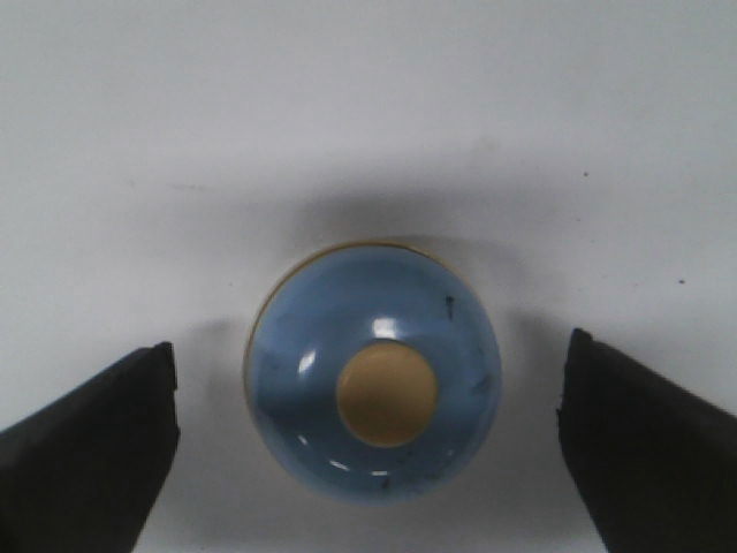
is the camera less than 0.2 meters away from the spot at pixel (667, 173)
Answer yes or no.
=> Yes.
Estimate depth: the spot at pixel (215, 445).
=> Approximately 0.150 meters.
Checking: how far is the spot at pixel (334, 77) from my camera right now?
=> Approximately 0.158 meters.
What's the 3D distance the spot at pixel (17, 213) to the spot at pixel (334, 77)?
=> Approximately 0.092 meters.
distance camera the spot at pixel (696, 285)
=> Approximately 0.161 meters.
camera to the spot at pixel (17, 213) distance pls
=> Approximately 0.150 meters.
